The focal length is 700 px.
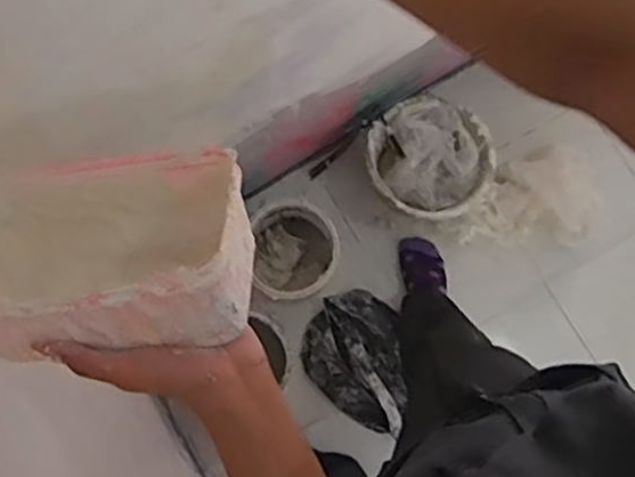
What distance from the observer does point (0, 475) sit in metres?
0.495

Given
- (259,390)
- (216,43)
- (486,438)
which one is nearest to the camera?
(259,390)

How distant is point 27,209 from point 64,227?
0.088 feet

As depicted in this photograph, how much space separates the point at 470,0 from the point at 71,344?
29.7 centimetres

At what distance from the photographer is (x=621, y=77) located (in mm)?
294

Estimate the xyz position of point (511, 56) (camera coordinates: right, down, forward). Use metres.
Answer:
(0.084, -0.080, 0.312)

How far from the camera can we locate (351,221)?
1528 millimetres

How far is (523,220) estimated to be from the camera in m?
1.548

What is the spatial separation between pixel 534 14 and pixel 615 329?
139.7 centimetres

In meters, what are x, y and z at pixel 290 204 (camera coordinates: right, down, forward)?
(-0.056, -0.067, 1.394)

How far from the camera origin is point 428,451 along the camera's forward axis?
56.5 cm

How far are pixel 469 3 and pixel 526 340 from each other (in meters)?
1.398

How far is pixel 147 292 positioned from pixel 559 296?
1.342 metres

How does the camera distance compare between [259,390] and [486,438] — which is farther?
[486,438]

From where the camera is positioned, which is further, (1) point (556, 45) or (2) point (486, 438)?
(2) point (486, 438)

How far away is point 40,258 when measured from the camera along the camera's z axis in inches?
18.62

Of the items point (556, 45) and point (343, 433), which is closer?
point (556, 45)

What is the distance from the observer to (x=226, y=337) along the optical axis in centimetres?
42.6

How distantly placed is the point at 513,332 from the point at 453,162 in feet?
1.411

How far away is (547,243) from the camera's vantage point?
1550 millimetres

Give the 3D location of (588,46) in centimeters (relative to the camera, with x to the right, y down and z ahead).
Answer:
(11.0, -7.9, 29.3)

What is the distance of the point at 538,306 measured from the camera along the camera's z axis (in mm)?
1585

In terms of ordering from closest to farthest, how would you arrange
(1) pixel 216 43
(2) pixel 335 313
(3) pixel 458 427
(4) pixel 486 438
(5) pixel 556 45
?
(5) pixel 556 45, (4) pixel 486 438, (3) pixel 458 427, (1) pixel 216 43, (2) pixel 335 313
